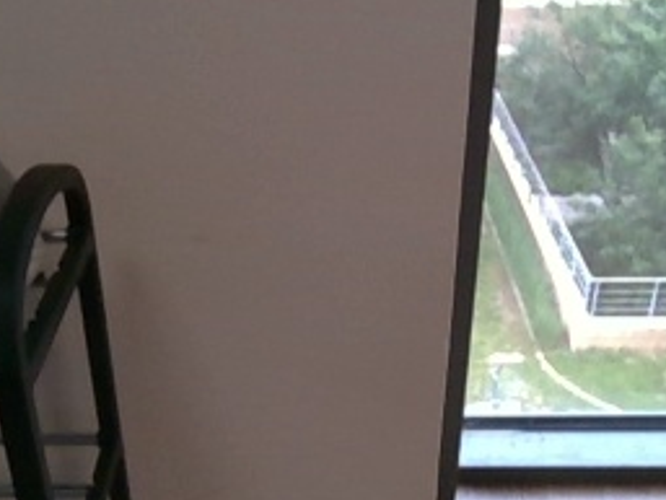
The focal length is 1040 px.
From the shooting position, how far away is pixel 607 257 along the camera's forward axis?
1.149 metres

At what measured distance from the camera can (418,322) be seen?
0.692 meters

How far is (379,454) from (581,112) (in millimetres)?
482

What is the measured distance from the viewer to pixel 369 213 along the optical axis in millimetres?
646

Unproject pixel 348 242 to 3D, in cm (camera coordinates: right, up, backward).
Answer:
(0.9, 0.4, -65.5)

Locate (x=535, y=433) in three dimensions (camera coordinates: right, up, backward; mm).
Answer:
(242, -221, -1230)

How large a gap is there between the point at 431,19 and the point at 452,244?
0.476 ft

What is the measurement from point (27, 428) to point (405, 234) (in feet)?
0.941

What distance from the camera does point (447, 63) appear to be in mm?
601

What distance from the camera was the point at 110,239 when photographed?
0.632 meters

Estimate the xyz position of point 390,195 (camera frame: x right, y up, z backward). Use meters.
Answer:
(0.034, 0.032, -0.642)

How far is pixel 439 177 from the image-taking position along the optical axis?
639mm

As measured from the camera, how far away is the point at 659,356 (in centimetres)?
120.3

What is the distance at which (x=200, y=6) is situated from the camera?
572 mm

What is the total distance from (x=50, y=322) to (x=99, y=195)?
0.411 feet

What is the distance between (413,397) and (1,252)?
349 mm

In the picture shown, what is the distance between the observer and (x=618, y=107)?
1.069m
